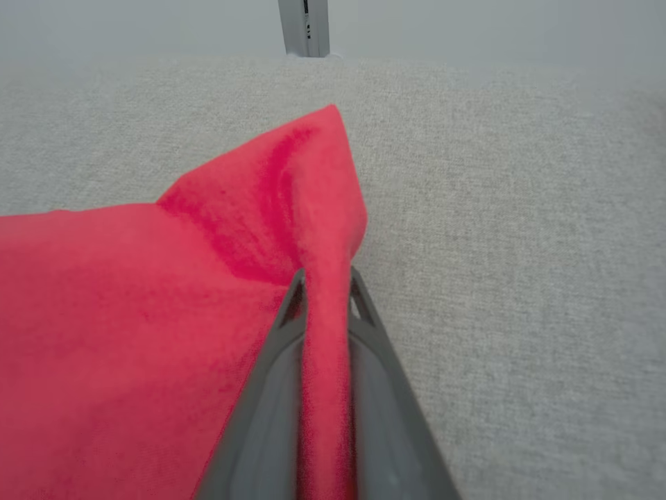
Find the depth of the point at column 636, row 478.
A) 20.8 cm
B) 2.7 cm
C) 10.5 cm
D) 5.3 cm
C
Looking at this photo, is the point at column 258, row 76 farther from the camera than the red garment seen at column 78, row 333?
A) Yes
B) No
A
How far from the red garment seen at column 78, row 333 is the point at column 97, row 346? [centimetres]
1.0 cm
Judge whether the point at column 94, row 83 lies more than 62 cm away from the camera.
A) No
B) Yes
A
does the point at column 97, row 346 exceed 5 cm in distance from the camera
A) No
B) Yes
B
How far does the point at column 102, row 185 lie from the point of view of this shot?
A) 18.4 cm
B) 29.1 cm
A
